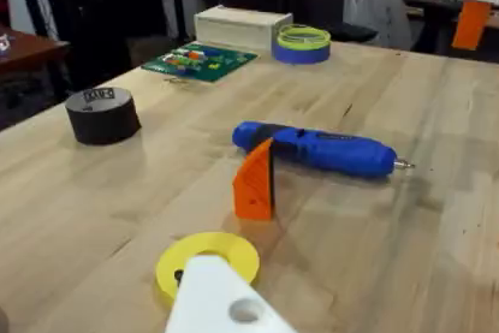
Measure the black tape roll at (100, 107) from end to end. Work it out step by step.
Real span ~ 8.1 cm
Opposite edges: (72, 124), (133, 106)
Span in pixels = sqrt((133 - 72)**2 + (124 - 106)**2) = 64 px
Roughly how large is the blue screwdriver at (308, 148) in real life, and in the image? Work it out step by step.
Real span ~ 23.4 cm
Opposite edges: (232, 135), (414, 166)
Span in pixels = sqrt((414 - 232)**2 + (166 - 135)**2) = 185 px
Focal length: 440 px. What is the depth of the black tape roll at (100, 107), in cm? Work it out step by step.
Depth = focal length * real span / span in pixels = 440 * 8.1 / 64 = 55.7 cm
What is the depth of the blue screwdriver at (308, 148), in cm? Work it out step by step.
Depth = focal length * real span / span in pixels = 440 * 23.4 / 185 = 55.7 cm
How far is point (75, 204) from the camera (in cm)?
48.3
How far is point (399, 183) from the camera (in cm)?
52.3
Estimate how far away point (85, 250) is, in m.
0.424
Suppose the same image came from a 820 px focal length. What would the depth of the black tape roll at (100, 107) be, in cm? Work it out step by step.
Depth = focal length * real span / span in pixels = 820 * 8.1 / 64 = 103.8 cm
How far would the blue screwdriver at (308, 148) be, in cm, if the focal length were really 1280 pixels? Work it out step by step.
Depth = focal length * real span / span in pixels = 1280 * 23.4 / 185 = 161.9 cm
